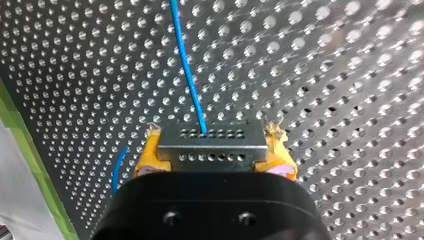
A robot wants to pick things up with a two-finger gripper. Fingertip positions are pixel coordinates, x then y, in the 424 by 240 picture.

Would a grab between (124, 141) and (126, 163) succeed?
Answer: No

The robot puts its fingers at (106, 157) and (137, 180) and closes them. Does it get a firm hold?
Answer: Yes

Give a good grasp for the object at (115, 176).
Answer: [[111, 157], [129, 169]]

